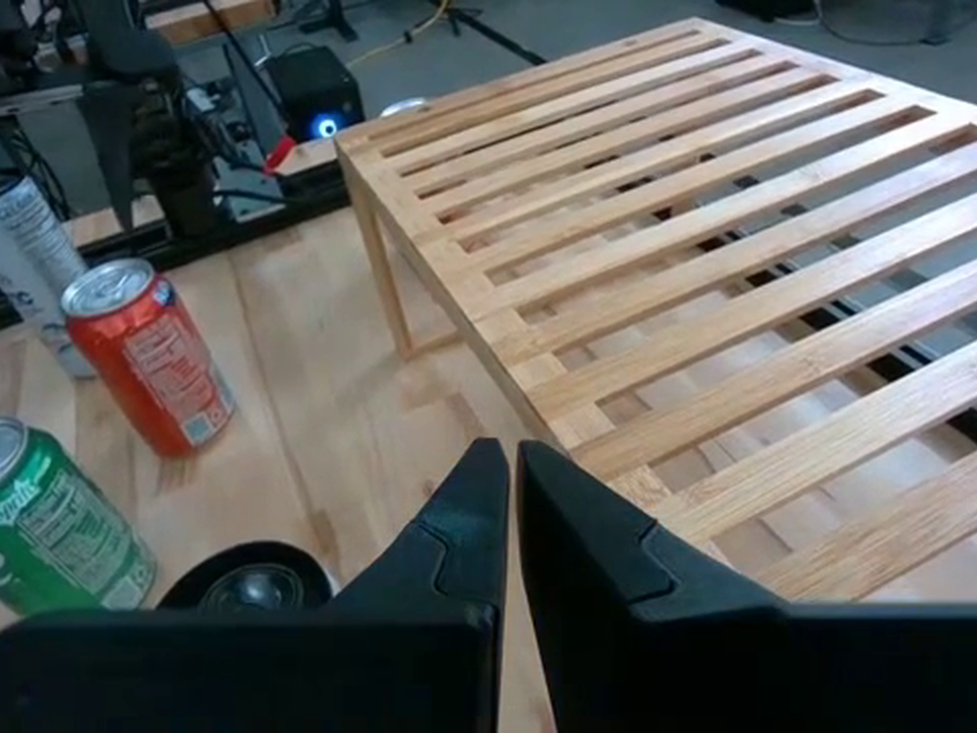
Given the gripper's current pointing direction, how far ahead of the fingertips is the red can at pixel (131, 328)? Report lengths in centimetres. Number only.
26.8
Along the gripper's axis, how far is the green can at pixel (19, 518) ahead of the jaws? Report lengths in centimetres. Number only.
15.0
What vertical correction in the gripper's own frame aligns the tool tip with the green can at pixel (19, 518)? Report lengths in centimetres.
down by 11.1
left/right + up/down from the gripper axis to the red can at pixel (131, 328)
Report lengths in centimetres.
left by 20.2, then down by 6.2
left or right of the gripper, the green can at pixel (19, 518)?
left
